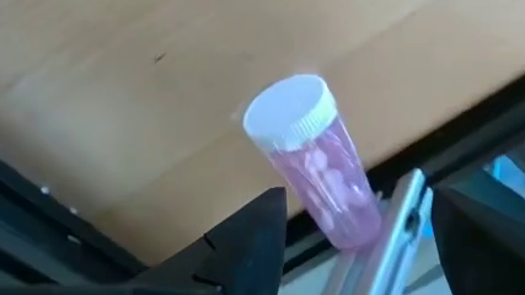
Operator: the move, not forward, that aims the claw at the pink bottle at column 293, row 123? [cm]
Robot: left: 1.7, up: 2.2
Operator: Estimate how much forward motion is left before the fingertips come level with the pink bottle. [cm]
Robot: 0.6
